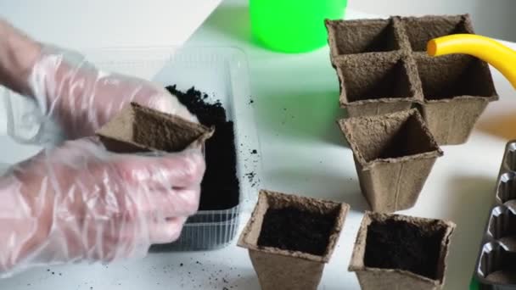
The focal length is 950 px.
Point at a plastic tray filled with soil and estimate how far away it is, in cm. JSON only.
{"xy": [212, 110], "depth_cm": 83.5}
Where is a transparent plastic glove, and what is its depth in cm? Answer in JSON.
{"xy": [87, 95], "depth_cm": 78.9}
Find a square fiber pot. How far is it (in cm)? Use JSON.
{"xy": [150, 131], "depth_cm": 74.0}
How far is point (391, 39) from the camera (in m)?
0.865
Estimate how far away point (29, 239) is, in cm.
67.8
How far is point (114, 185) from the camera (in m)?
0.690
